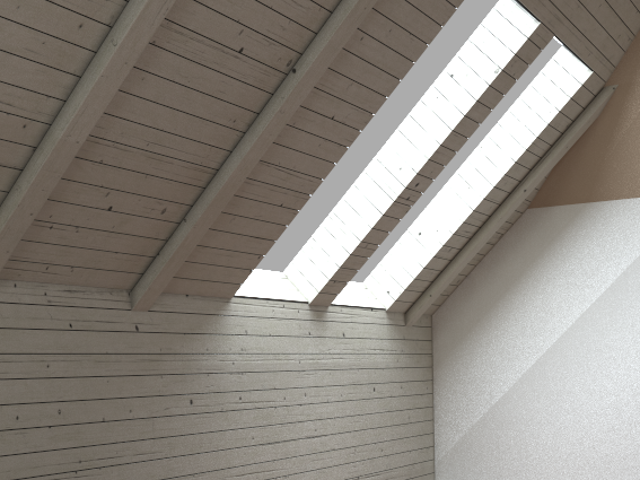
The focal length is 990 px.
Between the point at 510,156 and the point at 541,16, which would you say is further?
the point at 510,156

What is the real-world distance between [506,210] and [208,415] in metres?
1.71

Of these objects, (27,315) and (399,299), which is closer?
(27,315)

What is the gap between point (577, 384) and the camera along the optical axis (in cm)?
423

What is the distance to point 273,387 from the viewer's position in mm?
3393

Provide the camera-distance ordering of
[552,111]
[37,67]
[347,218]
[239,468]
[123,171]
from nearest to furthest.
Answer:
[37,67] < [123,171] < [239,468] < [347,218] < [552,111]

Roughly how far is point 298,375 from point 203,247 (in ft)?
2.71

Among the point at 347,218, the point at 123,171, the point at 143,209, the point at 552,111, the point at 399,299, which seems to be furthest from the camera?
the point at 399,299

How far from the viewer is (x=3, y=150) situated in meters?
2.13

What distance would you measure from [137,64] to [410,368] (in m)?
2.46

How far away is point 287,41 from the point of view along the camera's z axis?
99.0 inches

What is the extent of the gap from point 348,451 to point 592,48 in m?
1.73

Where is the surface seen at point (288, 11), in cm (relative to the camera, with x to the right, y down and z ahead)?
(-7, -52, 244)

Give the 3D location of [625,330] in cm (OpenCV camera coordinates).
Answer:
(128, 38, 416)

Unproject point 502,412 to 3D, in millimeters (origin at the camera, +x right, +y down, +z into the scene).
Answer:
(820, 768, 4385)

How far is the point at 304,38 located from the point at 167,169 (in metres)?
0.46

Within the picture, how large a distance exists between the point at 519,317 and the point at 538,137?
856 mm

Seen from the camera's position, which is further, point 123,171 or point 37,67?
point 123,171

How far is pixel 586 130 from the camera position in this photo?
415cm

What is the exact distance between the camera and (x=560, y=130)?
4.05 meters

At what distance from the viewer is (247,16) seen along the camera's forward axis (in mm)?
2359

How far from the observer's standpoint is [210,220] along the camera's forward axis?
2751 millimetres

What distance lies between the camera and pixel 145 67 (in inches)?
88.5
